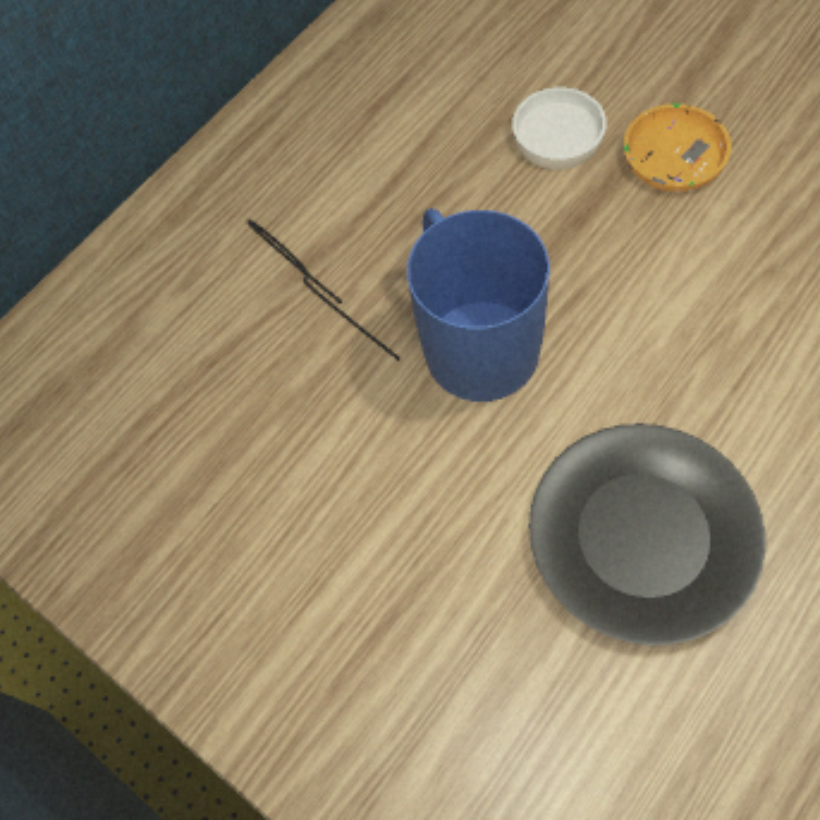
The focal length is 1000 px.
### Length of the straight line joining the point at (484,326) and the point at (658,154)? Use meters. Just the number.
0.307

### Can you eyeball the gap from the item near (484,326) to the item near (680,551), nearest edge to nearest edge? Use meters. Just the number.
0.064

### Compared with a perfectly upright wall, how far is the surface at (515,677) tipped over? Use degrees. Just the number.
90

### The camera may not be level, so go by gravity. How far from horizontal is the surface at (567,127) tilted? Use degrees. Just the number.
0

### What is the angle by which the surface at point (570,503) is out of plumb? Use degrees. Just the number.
68

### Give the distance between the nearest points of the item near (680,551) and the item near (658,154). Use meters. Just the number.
0.225

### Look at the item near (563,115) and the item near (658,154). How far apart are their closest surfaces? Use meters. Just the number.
0.017

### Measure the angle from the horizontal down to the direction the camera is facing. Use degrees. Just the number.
63

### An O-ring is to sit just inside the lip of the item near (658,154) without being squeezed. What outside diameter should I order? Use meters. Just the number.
0.083

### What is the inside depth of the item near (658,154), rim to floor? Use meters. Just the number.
0.013

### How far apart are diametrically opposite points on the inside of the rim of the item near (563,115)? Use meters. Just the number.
0.076

